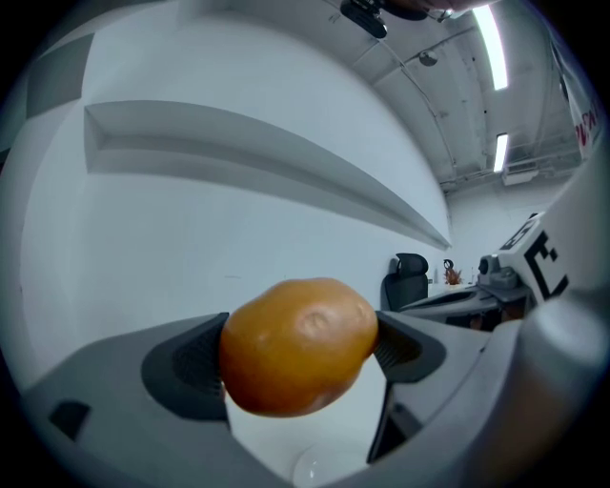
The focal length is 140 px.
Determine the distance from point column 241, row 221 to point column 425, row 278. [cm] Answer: 127.0 cm.
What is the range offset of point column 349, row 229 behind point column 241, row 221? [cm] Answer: 26.6 cm.
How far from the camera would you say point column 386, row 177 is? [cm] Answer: 67.0 cm.
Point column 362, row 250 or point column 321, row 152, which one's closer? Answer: Point column 321, row 152.
